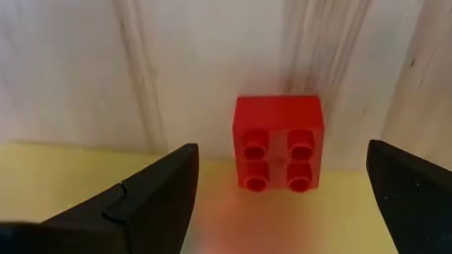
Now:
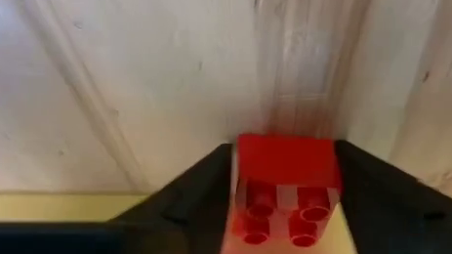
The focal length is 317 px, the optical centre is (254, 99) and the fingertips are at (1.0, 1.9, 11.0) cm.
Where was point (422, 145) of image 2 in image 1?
[407, 127]
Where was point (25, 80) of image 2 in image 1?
[89, 34]
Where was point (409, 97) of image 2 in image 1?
[398, 81]
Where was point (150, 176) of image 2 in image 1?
[169, 138]
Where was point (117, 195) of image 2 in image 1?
[133, 154]
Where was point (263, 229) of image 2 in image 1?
[262, 173]
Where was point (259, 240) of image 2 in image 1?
[260, 187]
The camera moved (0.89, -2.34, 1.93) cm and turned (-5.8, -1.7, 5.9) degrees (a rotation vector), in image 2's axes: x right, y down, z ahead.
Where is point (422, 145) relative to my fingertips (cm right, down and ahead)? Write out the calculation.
In image 1: (407, 127)
Lens distortion: small
Without the rotation = (407, 127) rotated by (5.8, 1.7, -5.9) degrees = (419, 79)
Shift in y = 79 - 145 = -66 px
Pixels from centre = 79 - 99 = -20 px
Depth = (focal length × move down - pixels from centre × move ahead) / shift = (317 × (-2.34) - (-20) × 1.93) / (-66) = (-741.78 - (-38.6)) / (-66) = -703.18 / (-66) = 10.7 cm
Right of the camera = (x - centre x) × depth / focal length = (422 - 254) × 10.7 / 317 = 5.7 cm
Down from the camera = (y - centre y) × depth / focal length = (145 - 99) × 10.7 / 317 = 1.6 cm
From the fingertips = (right, down, depth) - fingertips = (5.7, 1.6, 10.7) - (1.0, 1.9, 11.0) = (4.7, -0.3, -0.3) cm
Is that point where the fingertips would close? maybe
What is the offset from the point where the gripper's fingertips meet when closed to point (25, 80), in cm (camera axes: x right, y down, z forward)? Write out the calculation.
In image 1: (89, 34)
Lens distortion: small
Without the rotation = (89, 34) rotated by (5.8, 1.7, -5.9) degrees = (90, 18)
Shift in x = 90 - 25 = 65 px
Pixels from centre = 90 - 254 = -164 px
Depth = (focal length × move right - pixels from centre × move ahead) / shift = (317 × 0.89 - (-164) × 1.93) / 65 = (282.13 - (-316.52)) / 65 = 598.65 / 65 = 9.2 cm
Right of the camera = (x - centre x) × depth / focal length = (25 - 254) × 9.2 / 317 = -6.6 cm
Down from the camera = (y - centre y) × depth / focal length = (80 - 99) × 9.2 / 317 = -0.6 cm
From the fingertips = (right, down, depth) - fingertips = (-6.6, -0.6, 9.2) - (1.0, 1.9, 11.0) = (-7.6, -2.5, -1.8) cm
Is that point where the fingertips would close? no
